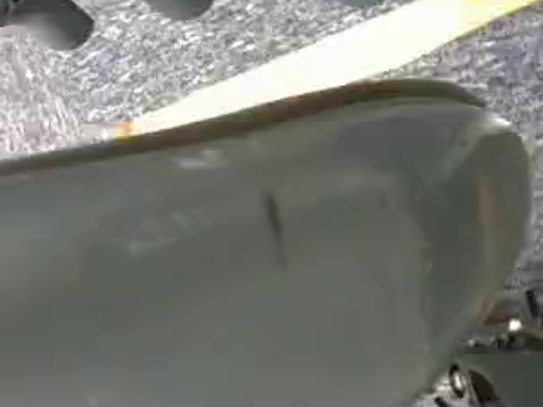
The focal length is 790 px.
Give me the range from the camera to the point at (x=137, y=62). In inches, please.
31.9 in.
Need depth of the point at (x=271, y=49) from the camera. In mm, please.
737 mm.
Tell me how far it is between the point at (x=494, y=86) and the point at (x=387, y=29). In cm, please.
10.1 cm.
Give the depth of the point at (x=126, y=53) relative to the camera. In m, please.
0.816 m.
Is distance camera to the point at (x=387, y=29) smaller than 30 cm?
Nope.
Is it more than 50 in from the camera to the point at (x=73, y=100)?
Nope.
